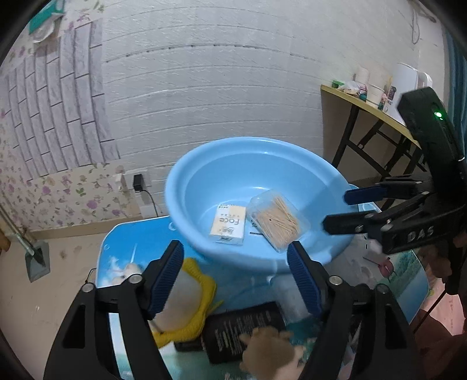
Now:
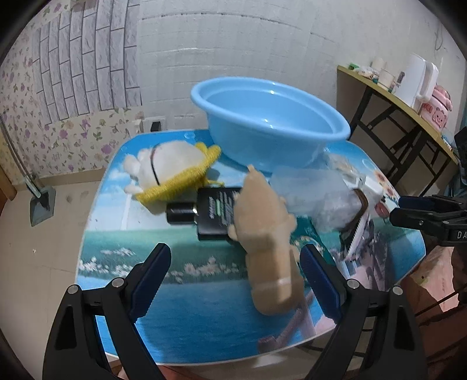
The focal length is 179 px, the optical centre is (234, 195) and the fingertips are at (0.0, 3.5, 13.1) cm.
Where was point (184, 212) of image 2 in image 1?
[192, 345]
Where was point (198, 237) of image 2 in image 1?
[210, 361]
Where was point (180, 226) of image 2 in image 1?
[189, 352]
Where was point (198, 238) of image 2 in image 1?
[210, 362]
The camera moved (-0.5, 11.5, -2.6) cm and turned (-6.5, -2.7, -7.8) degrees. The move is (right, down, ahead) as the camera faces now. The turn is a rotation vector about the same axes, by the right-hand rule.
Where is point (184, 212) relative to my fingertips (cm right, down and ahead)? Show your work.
Match in image 1: (192, 345)
Lens distortion: too large to triangulate
Depth by eye ≈ 17.6 cm
Right of the camera = (x − centre x) × depth ÷ focal length = (184 − 234) × 17.6 ÷ 179 = -4.9 cm
Down from the camera = (y − centre y) × depth ÷ focal length = (212 − 195) × 17.6 ÷ 179 = 1.7 cm
From the fingertips = (right, down, depth) − fingertips = (-4.9, 1.7, 17.6) − (0.0, 3.5, 13.1) = (-4.9, -1.8, 4.5) cm
Would the fingertips close on that exact spot? no
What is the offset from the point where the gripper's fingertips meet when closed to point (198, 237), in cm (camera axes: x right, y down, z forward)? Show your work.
Match in image 1: (210, 361)
Lens distortion: too large to triangulate
Depth by eye ≈ 17.0 cm
Right of the camera = (x − centre x) × depth ÷ focal length = (198 − 234) × 17.0 ÷ 179 = -3.4 cm
Down from the camera = (y − centre y) × depth ÷ focal length = (237 − 195) × 17.0 ÷ 179 = 4.0 cm
From the fingertips = (right, down, depth) − fingertips = (-3.4, 4.0, 17.0) − (0.0, 3.5, 13.1) = (-3.4, 0.5, 3.9) cm
Would the fingertips close on that exact spot? no
